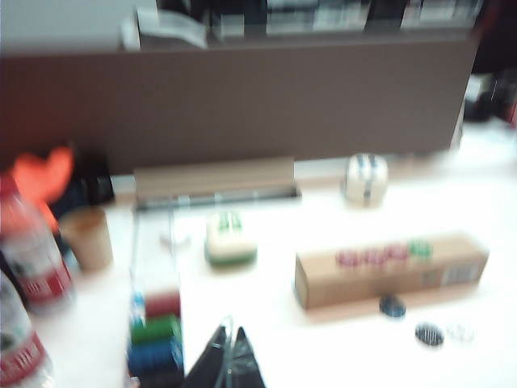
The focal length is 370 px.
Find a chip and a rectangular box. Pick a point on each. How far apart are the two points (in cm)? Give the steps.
Chip: pixel (392, 305), depth ≈ 55.6 cm
Rectangular box: pixel (392, 267), depth ≈ 54.1 cm
Difference across the image ≈ 6.2 cm
Depth difference = 55.6 - 54.1 = 1.5 cm
Total distance = sqrt(difference across the image^2 + depth difference^2) = sqrt(6.2^2 + 1.5^2) = 6.4 cm
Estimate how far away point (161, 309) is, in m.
0.521
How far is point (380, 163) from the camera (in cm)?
79.6
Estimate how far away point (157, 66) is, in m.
0.745
